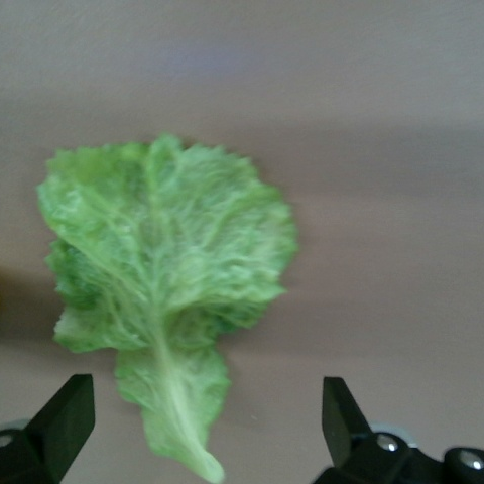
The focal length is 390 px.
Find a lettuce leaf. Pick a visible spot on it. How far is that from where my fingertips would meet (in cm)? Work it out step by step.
Where the fingertips would meet: at (211, 385), depth ≈ 16.4 cm
Lettuce leaf: at (164, 292), depth ≈ 17.6 cm
Ahead = object depth - fingertip depth = 17.6 - 16.4 = 1.2 cm
Right of the fingertips ≈ -2.2 cm
Down from the fingertips ≈ -3.8 cm
Total distance = √(ahead² + right² + down²) = √(1.2² + (-2.2)² + (-3.8)²) = 4.6 cm
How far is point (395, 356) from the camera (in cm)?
21.8
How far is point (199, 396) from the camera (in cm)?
20.2
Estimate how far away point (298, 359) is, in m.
0.218
